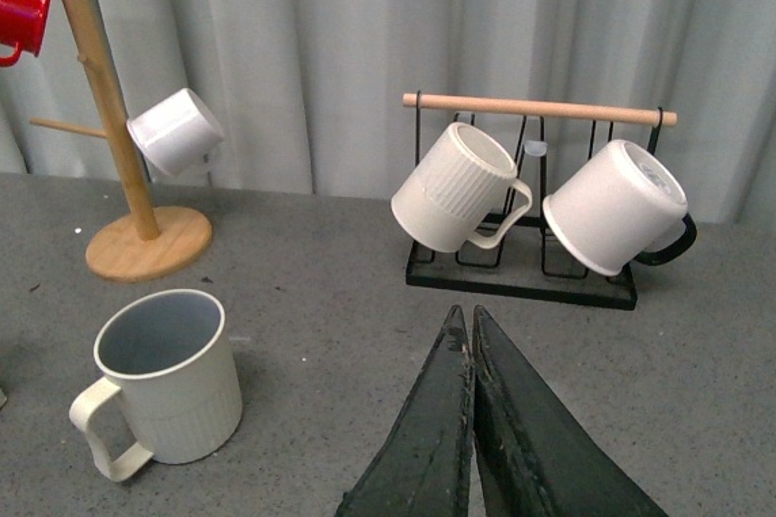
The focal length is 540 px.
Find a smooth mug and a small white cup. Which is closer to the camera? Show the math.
Smooth mug: pixel (620, 205), depth ≈ 43.6 cm
Small white cup: pixel (178, 130), depth ≈ 52.5 cm
Comparison: 43.6 < 52.5
Answer: smooth mug
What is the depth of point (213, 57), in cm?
63.5
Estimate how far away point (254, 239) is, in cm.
61.9
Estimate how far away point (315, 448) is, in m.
0.390
